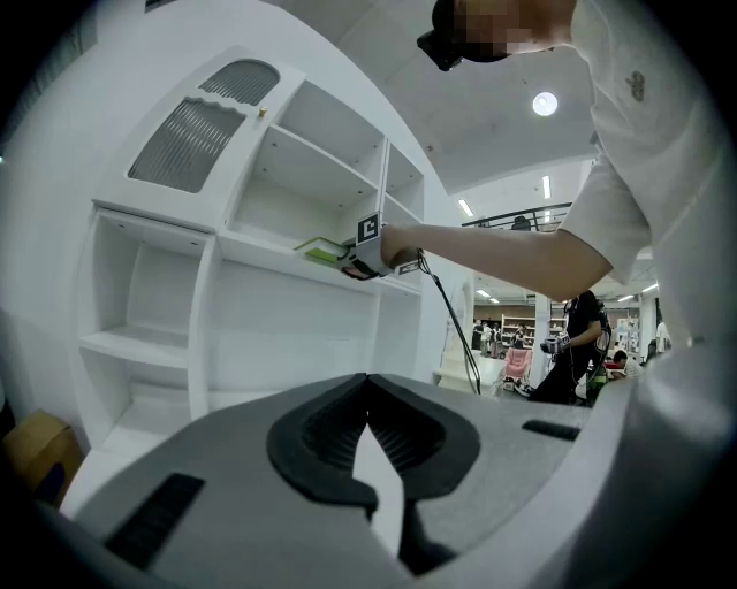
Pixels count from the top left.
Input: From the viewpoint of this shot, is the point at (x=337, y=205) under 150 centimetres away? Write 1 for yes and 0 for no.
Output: 1
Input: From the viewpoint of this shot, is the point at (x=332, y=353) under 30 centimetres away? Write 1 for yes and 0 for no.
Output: 0
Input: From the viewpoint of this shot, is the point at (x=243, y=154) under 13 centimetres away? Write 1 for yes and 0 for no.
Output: 0
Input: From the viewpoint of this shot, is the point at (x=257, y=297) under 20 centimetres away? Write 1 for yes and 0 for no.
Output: 0
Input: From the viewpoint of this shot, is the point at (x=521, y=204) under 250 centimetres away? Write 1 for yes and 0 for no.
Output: 0
